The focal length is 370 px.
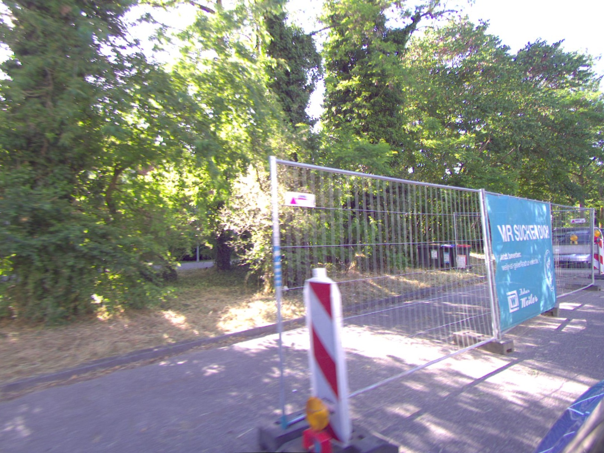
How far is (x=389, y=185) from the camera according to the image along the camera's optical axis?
466 inches

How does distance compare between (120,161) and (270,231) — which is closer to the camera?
(120,161)

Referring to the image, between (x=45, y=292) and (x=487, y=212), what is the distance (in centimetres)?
640

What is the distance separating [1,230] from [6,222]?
442 mm

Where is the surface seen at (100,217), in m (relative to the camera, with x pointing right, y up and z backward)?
(-3.67, 0.16, -6.60)

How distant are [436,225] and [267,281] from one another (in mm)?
9775

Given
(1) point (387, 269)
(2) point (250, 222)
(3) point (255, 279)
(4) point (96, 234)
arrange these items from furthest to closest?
1. (1) point (387, 269)
2. (3) point (255, 279)
3. (2) point (250, 222)
4. (4) point (96, 234)

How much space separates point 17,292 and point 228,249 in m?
8.05

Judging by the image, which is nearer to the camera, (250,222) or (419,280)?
(250,222)

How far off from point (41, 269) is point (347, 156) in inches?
215

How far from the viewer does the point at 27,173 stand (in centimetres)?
545

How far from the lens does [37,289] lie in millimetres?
5731

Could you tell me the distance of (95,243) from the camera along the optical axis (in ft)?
18.0

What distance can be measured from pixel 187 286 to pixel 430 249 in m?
9.27

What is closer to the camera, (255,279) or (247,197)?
(247,197)

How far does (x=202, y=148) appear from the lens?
5286 mm

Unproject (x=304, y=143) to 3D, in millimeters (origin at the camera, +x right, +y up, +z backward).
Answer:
(37, 1734, -8145)

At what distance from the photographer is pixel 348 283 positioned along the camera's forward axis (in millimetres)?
9556

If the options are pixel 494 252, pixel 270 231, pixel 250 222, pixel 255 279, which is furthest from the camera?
pixel 255 279

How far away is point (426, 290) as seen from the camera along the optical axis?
9647 millimetres

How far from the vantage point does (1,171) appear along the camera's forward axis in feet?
16.9

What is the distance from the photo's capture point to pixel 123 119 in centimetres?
468

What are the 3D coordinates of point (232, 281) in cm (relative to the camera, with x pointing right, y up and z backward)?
(-190, -145, -1014)
